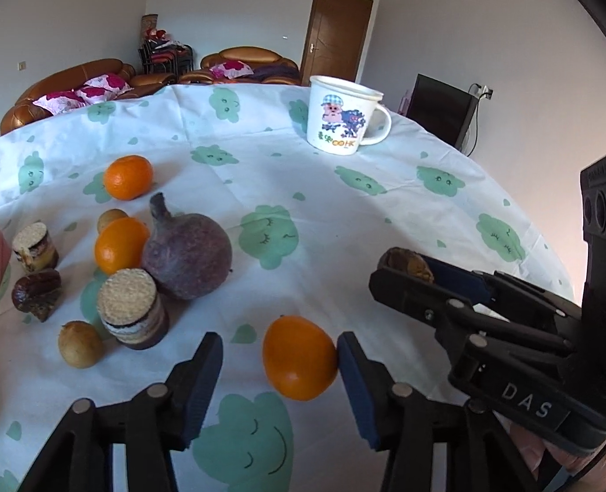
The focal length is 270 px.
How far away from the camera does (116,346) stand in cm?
11.0

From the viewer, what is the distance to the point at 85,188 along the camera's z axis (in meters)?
0.204

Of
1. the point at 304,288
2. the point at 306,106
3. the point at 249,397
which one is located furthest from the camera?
the point at 306,106

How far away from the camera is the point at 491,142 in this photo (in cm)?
115.8

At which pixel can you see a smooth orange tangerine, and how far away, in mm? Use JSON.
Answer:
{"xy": [299, 357], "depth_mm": 96}

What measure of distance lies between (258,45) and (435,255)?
4.245 meters

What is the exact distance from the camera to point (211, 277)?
0.416 feet

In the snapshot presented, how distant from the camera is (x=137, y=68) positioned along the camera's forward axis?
104.51 inches

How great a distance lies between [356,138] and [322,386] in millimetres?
321

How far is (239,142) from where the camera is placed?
1.047 feet

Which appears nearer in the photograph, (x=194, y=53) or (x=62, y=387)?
(x=62, y=387)

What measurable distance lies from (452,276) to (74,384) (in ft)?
0.721

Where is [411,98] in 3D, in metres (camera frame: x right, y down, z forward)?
(0.854, -1.150, 1.730)

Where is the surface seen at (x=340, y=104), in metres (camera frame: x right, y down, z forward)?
(0.049, -0.174, 0.296)

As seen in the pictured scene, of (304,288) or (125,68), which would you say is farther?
(125,68)

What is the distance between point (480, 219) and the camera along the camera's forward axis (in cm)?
27.1

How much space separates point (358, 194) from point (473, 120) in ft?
4.989

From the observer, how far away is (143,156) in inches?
10.43
